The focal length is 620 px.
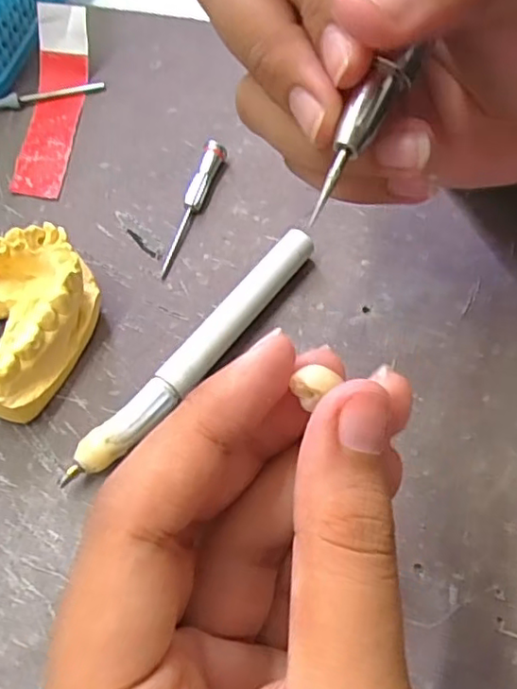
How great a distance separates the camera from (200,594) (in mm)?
124

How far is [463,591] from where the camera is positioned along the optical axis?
0.564 feet

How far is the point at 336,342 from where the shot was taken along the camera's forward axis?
20.9 centimetres

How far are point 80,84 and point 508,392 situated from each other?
0.216m

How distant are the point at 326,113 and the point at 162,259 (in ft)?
0.373

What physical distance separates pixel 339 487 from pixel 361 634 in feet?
0.073

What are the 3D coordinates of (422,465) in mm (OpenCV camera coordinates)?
(50, 37, 189)

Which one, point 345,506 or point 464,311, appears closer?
point 345,506

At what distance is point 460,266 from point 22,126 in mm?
189

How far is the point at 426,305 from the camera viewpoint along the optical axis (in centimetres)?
21.5

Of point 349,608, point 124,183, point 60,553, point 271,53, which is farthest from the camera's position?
point 124,183

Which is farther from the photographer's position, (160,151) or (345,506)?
(160,151)

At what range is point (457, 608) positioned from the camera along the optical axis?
17.0 centimetres

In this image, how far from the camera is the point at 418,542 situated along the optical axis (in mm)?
179

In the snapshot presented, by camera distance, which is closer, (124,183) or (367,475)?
(367,475)

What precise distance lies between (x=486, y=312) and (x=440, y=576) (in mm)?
89

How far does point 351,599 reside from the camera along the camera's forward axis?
96 mm

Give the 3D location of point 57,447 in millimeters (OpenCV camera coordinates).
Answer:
(-64, 33, 195)

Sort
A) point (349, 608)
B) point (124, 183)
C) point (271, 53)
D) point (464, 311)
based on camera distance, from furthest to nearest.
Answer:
point (124, 183) → point (464, 311) → point (271, 53) → point (349, 608)

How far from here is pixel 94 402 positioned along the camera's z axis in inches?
7.96

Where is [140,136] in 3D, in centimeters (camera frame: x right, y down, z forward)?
(-4.9, -8.6, 25.7)

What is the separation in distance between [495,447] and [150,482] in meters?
0.129

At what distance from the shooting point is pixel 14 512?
18.6 centimetres
